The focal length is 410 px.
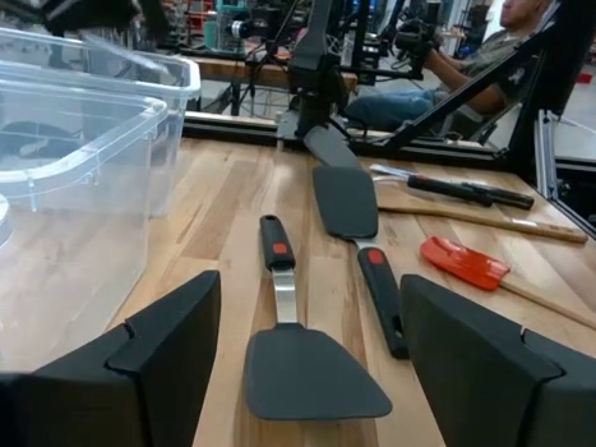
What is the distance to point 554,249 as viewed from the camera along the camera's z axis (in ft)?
1.673

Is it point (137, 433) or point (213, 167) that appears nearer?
point (137, 433)

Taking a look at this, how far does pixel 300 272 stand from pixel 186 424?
33.0 centimetres

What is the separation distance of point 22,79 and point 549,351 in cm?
44.9

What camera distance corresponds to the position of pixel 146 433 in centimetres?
5.6

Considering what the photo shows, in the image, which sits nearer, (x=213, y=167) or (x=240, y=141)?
(x=213, y=167)

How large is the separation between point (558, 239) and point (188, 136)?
602 mm

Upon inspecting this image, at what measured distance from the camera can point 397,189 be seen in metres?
0.614

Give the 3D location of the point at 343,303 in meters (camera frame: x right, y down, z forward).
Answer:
(0.040, 0.071, 0.369)

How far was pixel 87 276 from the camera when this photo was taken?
0.273 m

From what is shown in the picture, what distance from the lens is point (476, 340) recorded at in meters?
0.074

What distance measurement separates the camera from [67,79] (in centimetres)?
37.0

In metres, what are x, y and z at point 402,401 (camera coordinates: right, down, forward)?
(0.070, 0.121, 0.281)

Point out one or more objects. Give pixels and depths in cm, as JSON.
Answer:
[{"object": "red-marked handle", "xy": [277, 244], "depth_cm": 39.2}]

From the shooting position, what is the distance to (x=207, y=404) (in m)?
0.260

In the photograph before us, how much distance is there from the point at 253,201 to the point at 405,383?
311mm

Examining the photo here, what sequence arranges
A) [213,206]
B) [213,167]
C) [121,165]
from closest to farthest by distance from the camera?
[121,165]
[213,206]
[213,167]

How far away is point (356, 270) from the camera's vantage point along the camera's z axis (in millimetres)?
418
